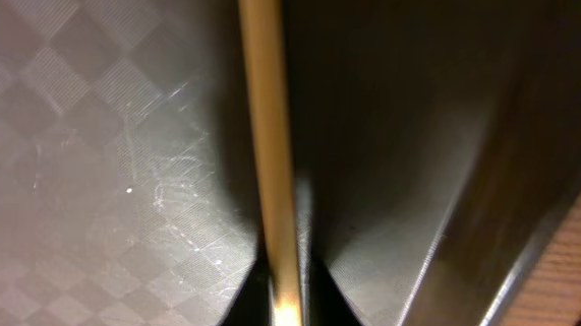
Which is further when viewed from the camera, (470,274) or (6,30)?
(470,274)

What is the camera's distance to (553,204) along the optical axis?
0.084 metres

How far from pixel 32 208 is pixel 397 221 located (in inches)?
4.04

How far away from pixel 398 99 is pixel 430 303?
0.065m

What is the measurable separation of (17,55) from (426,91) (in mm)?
93

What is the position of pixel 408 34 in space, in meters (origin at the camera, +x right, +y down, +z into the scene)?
(0.025, -0.027, 0.069)

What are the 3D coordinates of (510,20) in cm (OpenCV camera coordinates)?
(4.5, -2.9, 6.6)

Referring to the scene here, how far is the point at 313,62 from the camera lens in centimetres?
7.2

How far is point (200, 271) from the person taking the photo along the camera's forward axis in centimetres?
10.0

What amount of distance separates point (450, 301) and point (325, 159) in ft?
0.198

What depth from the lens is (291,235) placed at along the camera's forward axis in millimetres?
85

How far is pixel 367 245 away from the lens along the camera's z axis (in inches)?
3.63

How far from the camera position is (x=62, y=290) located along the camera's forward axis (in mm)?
107

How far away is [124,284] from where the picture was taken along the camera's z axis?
0.343ft

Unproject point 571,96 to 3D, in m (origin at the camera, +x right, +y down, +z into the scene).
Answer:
(0.062, -0.015, 0.072)

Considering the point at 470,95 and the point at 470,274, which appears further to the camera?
the point at 470,274

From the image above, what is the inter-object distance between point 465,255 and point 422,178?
0.095 ft

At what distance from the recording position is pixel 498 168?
0.263 feet

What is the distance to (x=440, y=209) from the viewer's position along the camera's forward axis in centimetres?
8.6

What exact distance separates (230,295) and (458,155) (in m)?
0.077
